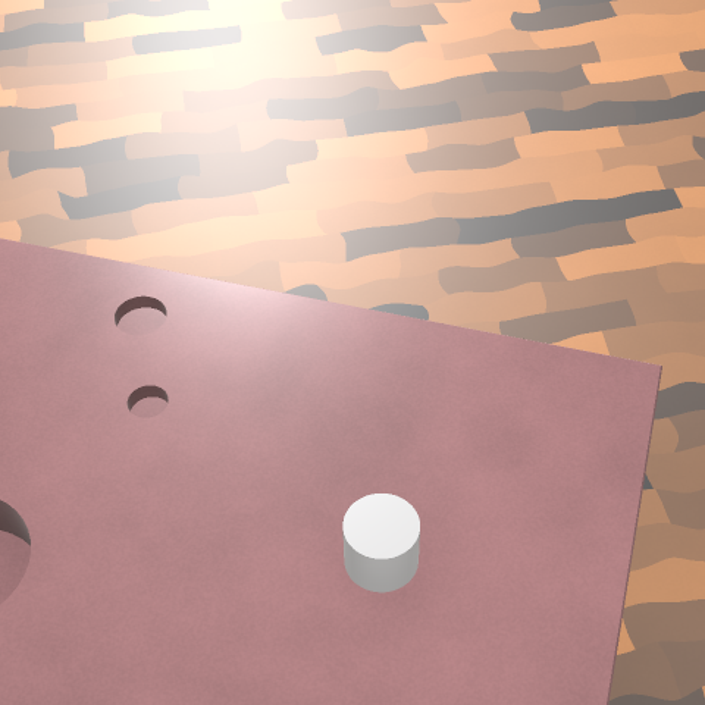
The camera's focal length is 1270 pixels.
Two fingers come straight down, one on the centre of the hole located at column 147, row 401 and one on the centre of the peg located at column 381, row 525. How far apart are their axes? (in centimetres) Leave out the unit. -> 7.5
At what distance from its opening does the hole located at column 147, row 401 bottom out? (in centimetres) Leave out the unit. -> 0.5
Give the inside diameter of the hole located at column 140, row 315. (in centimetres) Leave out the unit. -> 1.4
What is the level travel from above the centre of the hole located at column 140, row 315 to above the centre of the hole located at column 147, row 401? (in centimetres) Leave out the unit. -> 2.9
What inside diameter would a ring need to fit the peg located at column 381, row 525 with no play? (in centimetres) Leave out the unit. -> 1.7
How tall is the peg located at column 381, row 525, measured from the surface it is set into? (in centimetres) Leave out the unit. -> 1.5
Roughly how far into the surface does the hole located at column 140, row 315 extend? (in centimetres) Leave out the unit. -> 0.5
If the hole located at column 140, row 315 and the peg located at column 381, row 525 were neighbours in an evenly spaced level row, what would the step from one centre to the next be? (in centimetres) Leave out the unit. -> 9.9
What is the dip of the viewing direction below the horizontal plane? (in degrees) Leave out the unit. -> 50
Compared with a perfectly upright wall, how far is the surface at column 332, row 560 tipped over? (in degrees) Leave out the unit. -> 90
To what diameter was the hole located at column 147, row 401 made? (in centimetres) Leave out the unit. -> 1.0
